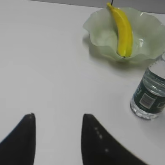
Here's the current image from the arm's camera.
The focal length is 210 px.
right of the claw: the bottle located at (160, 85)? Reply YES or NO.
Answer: YES.
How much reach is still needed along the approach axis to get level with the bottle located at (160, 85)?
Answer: 8.3 inches.
